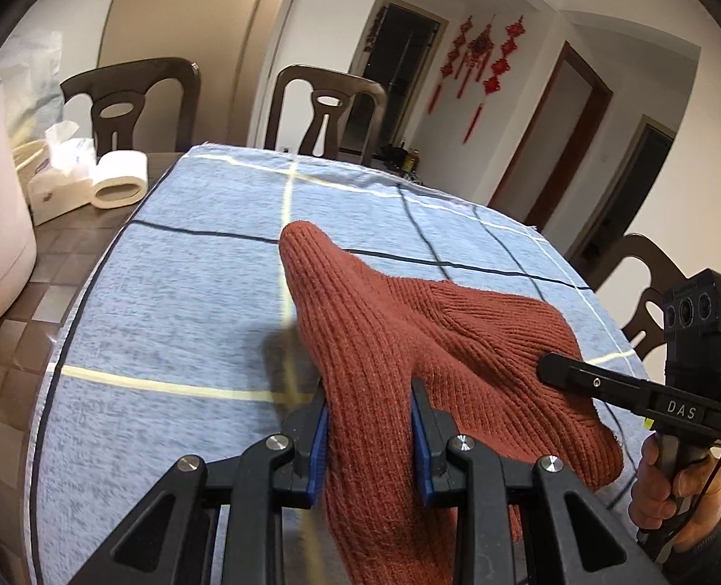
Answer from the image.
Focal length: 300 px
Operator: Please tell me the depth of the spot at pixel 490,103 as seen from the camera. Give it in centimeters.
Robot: Roughly 197.4 cm from the viewpoint.
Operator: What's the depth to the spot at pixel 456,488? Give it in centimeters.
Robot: 6.1 cm from the camera.
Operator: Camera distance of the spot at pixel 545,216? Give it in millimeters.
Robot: Estimated at 2556 mm.
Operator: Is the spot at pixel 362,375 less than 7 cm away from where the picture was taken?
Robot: no
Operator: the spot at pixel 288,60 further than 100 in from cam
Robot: no
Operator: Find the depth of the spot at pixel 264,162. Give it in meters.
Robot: Maybe 0.366 m.
